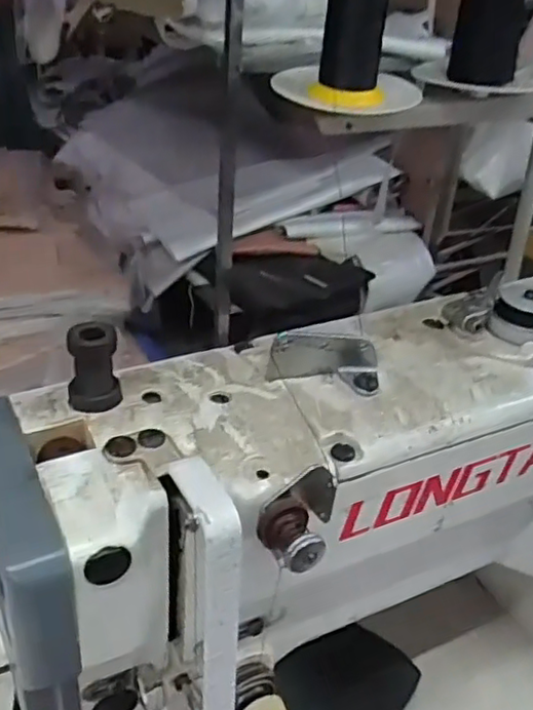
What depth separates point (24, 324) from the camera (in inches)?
58.02

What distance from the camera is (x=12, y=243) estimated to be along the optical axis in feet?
5.308

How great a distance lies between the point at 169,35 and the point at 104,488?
1291mm

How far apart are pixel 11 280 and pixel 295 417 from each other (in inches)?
60.70

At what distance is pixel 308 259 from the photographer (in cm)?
155.2

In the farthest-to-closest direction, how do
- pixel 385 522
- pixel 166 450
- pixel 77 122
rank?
1. pixel 77 122
2. pixel 385 522
3. pixel 166 450

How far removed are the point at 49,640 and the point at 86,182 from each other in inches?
68.58

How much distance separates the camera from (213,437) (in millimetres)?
223

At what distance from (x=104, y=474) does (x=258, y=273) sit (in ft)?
4.481

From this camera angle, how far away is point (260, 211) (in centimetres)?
160.5

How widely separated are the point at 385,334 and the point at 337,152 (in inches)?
55.75

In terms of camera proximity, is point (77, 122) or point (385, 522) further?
point (77, 122)

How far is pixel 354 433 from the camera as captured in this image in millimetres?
232

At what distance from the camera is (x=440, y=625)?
0.468m

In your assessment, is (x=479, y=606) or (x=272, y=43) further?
(x=272, y=43)

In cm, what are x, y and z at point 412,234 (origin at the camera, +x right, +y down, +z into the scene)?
(34.3, -28.4, 161.1)

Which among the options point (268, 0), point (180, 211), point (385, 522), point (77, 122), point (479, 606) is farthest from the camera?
point (77, 122)

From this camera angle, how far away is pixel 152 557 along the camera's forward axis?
20.6cm

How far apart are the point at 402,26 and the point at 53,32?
1019 millimetres

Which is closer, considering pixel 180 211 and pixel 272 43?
pixel 272 43

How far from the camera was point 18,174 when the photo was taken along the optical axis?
1830mm

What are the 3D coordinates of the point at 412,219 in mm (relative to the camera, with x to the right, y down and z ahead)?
(346, -323, 1625)

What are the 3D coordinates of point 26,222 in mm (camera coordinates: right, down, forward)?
(-570, -315, 1622)
